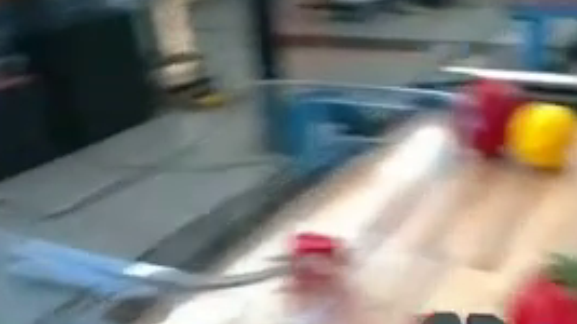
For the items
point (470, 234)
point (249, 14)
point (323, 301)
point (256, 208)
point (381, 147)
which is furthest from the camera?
point (249, 14)

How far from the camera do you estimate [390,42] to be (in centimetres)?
476.7

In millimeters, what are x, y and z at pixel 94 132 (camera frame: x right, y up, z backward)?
(-922, 131, -3625)

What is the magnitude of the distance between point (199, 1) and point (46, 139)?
1943mm

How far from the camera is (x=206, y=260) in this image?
47.5 cm

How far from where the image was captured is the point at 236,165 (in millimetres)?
3191

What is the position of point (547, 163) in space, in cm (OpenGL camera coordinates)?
(21.8, 0.0, -56.6)

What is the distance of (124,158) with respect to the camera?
133.46 inches

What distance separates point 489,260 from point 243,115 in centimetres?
341.3

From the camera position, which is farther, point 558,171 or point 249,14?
point 249,14

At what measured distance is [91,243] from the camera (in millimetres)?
2582

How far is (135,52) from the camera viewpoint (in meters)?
3.748

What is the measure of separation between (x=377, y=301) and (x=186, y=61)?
3963 millimetres

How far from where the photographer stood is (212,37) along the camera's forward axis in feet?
15.685

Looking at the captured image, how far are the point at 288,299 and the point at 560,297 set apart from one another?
180 millimetres

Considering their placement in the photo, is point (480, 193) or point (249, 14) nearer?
point (480, 193)

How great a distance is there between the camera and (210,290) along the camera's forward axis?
0.440 m

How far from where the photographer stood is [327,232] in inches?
19.76

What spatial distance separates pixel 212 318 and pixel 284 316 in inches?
1.64

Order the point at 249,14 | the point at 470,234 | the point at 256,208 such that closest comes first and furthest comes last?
the point at 470,234
the point at 256,208
the point at 249,14

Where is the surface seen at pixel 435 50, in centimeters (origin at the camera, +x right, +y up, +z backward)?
(93.8, 70.3, -442.6)

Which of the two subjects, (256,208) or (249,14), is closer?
(256,208)

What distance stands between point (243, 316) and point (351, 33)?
4700 mm
